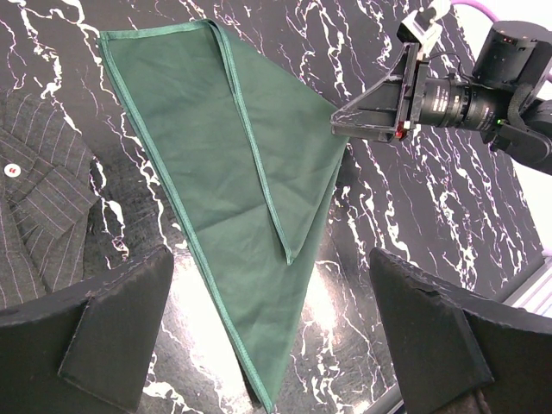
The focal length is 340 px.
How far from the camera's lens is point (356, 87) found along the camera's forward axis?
0.534 m

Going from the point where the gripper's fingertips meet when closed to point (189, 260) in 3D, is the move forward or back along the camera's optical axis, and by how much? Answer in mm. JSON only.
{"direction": "forward", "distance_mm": 228}

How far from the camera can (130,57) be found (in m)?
0.378

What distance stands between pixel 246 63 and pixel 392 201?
0.987 feet

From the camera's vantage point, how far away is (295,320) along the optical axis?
16.47 inches

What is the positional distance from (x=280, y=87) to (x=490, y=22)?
540 millimetres

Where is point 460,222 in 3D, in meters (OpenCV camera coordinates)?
(0.331, 0.022, 0.605)

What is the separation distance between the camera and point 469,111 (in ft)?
1.272

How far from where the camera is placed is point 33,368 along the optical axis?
0.203 feet

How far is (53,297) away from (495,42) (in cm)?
43.3

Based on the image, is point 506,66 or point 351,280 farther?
point 351,280

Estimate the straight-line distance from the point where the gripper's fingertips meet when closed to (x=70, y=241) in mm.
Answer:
255

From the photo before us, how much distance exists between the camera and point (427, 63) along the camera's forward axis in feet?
1.288

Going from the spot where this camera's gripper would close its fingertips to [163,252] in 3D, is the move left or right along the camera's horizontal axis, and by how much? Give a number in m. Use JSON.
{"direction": "left", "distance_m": 0.044}

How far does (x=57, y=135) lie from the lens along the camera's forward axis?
11.96 inches

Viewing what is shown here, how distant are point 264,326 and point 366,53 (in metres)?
0.461

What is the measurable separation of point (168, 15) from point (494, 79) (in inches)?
15.20

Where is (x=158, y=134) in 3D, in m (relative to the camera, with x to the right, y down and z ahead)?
(-0.135, -0.086, 0.380)

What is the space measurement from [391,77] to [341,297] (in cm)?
28.9

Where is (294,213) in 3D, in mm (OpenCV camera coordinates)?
(23, 4, 446)

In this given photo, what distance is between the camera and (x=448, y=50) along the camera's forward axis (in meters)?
0.668

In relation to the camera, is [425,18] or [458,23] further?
[458,23]

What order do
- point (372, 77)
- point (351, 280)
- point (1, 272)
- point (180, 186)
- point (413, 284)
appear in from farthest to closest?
point (372, 77)
point (351, 280)
point (180, 186)
point (1, 272)
point (413, 284)

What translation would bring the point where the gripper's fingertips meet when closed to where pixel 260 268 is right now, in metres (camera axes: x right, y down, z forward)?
(-0.018, 0.053, 0.265)

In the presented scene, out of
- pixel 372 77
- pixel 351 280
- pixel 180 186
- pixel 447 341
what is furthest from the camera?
pixel 372 77

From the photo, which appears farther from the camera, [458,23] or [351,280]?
[458,23]

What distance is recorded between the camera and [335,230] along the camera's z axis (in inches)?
18.72
